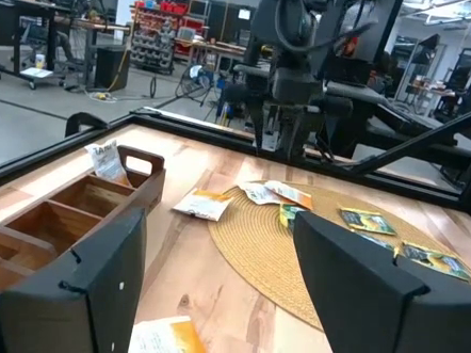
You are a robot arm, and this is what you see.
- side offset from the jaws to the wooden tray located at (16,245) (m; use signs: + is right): -0.160
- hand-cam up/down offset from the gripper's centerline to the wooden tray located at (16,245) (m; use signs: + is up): -0.107
